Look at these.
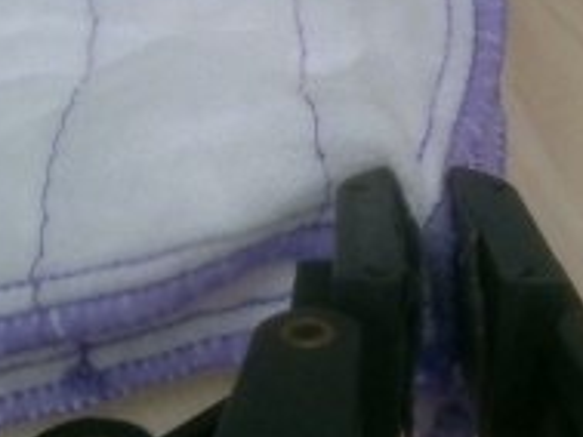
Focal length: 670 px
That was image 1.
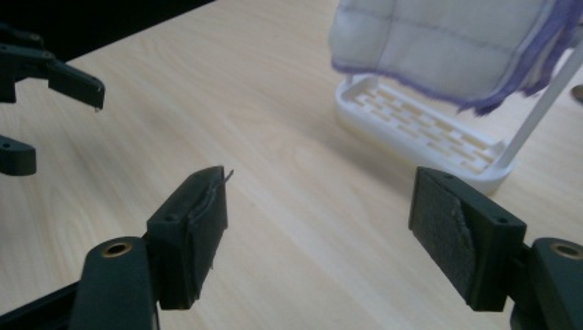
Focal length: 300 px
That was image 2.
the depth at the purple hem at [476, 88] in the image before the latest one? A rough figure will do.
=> 114 mm
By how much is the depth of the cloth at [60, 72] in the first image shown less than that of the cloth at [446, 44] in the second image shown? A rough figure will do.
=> 45 mm
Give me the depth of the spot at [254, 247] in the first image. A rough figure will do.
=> 106 mm
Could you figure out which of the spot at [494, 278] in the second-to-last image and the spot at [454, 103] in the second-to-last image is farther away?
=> the spot at [454, 103] in the second-to-last image
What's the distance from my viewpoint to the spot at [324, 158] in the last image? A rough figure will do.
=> 277 mm
